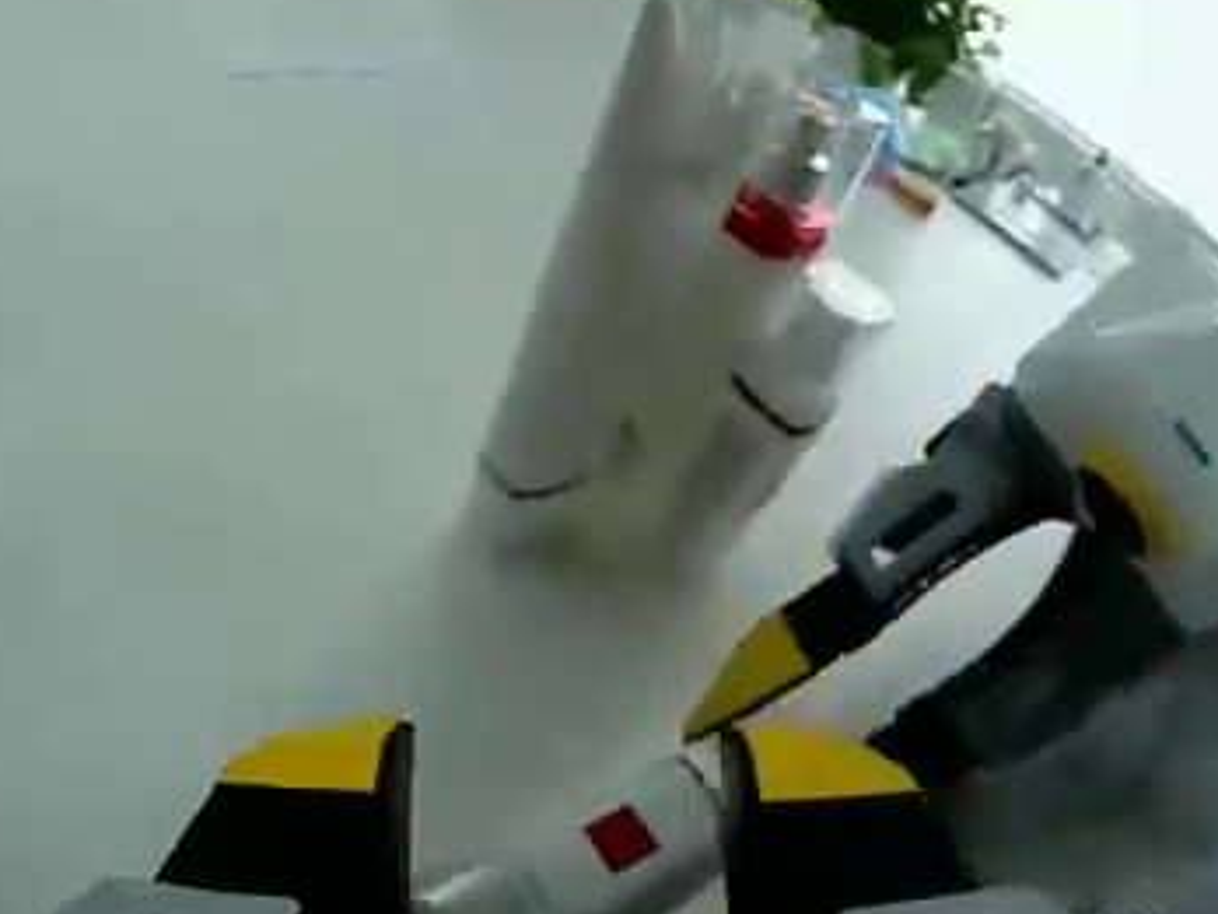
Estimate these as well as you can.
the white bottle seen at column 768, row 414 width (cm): 3.0
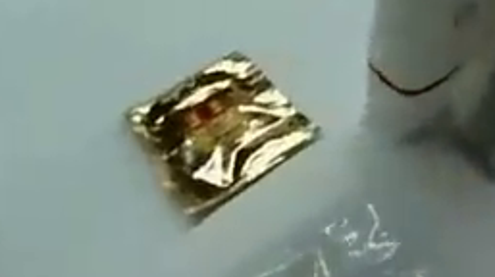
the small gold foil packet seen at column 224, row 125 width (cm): 5.9
